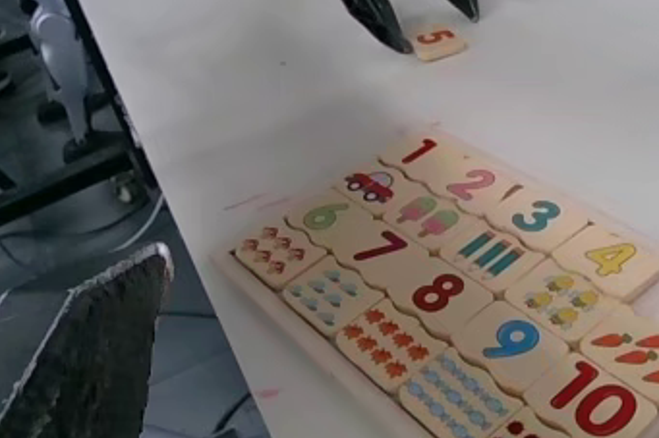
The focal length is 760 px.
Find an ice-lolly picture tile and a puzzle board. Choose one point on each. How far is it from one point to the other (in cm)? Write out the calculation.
Ice-lolly picture tile: at (453, 396), depth ≈ 25.5 cm
Puzzle board: at (520, 338), depth ≈ 26.7 cm
Difference across the image ≈ 3.1 cm
Depth difference = 26.7 − 25.5 = 1.2 cm
Straight-line distance = √(difference across the image² + depth difference²) = √(3.1² + 1.2²) = 3.3 cm
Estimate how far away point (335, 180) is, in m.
0.367
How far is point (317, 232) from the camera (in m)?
0.335
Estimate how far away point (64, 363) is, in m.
0.071
